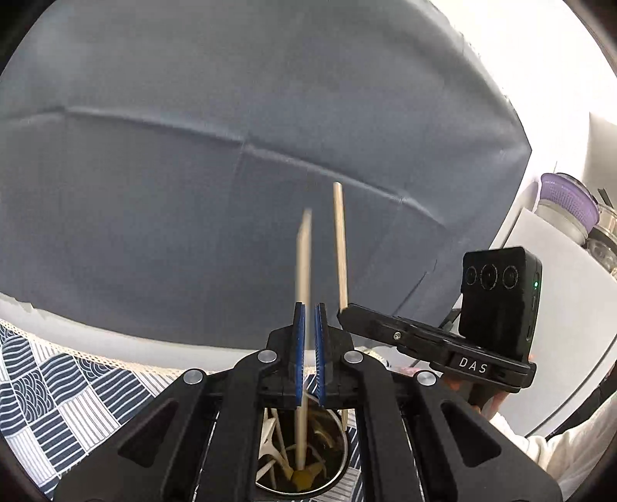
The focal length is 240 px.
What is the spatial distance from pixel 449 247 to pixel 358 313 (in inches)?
13.50

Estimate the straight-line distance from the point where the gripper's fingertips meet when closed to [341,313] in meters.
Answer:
0.035

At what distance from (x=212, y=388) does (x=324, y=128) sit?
0.242 meters

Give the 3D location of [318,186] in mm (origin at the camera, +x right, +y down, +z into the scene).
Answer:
(12, -72, 258)

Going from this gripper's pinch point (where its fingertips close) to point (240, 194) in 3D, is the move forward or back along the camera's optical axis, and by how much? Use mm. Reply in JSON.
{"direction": "forward", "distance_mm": 105}

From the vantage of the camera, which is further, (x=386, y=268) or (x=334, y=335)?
(x=386, y=268)

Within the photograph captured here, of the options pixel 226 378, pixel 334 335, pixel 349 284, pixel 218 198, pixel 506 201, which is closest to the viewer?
pixel 226 378

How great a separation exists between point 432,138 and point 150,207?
35.8 centimetres

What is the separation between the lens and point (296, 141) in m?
0.225

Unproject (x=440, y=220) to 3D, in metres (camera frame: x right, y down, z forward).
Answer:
(0.223, -0.051, 0.351)

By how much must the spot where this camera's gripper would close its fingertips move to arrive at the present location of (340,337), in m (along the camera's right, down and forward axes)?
(0.013, 0.000, -0.040)

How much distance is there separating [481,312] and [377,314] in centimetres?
10.1

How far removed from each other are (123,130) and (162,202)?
9.0 cm

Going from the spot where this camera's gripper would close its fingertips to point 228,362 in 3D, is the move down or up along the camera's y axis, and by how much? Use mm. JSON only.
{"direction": "down", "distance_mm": 145}

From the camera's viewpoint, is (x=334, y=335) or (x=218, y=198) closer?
(x=334, y=335)

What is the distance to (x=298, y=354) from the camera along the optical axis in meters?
0.080

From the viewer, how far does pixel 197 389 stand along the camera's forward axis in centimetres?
5.5

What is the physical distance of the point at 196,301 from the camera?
0.944 ft

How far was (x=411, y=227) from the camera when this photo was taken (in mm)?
335

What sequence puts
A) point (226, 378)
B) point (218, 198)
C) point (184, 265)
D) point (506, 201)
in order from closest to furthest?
1. point (226, 378)
2. point (218, 198)
3. point (184, 265)
4. point (506, 201)

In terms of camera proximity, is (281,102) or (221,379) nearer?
(221,379)

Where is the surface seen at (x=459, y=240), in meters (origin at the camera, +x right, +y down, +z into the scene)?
(0.296, -0.021, 0.399)

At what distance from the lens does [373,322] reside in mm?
149

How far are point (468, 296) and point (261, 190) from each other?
0.229 meters

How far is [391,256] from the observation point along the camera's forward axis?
35.3 centimetres

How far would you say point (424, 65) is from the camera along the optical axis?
210 millimetres

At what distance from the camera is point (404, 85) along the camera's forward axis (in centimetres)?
22.1
